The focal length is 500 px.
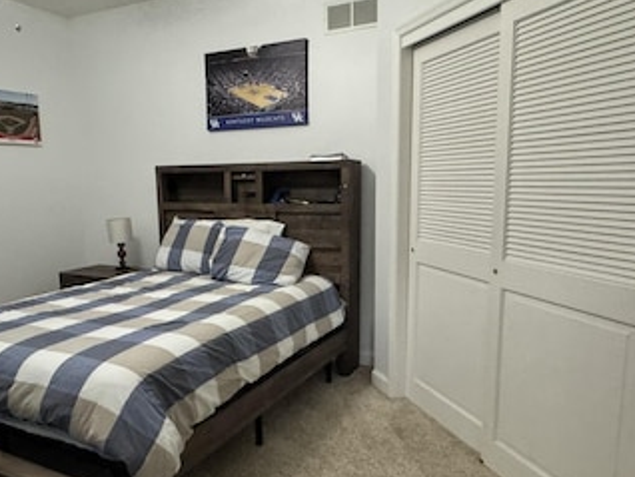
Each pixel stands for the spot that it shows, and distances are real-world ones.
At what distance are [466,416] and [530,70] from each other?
1.51 metres

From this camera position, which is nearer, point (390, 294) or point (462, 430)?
point (462, 430)

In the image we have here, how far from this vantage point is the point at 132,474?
1.47m

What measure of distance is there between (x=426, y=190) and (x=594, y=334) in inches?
44.8

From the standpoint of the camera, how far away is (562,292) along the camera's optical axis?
1.82 m

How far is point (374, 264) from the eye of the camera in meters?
3.28

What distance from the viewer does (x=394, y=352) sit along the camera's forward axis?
2.85 m

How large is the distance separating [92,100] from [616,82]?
390cm

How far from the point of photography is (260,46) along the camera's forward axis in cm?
359

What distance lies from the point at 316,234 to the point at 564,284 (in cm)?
164

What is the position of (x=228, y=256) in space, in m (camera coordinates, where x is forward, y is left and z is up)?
(3.10, 0.57, -0.12)

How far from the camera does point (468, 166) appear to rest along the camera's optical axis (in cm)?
234

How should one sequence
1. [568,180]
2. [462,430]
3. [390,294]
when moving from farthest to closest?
[390,294] → [462,430] → [568,180]

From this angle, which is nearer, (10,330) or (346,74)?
(10,330)

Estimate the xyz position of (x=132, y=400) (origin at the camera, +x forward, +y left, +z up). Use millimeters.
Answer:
(1496, 574, -502)

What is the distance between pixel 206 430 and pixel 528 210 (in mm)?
1486

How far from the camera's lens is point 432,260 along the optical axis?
260 cm

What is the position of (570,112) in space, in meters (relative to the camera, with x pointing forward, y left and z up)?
(1.80, -0.85, 0.42)

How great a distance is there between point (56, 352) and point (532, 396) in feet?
5.81

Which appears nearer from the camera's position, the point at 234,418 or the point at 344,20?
the point at 234,418

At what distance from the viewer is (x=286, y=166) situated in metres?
3.28

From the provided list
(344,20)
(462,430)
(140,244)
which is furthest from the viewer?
(140,244)

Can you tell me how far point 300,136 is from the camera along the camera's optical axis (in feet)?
11.7
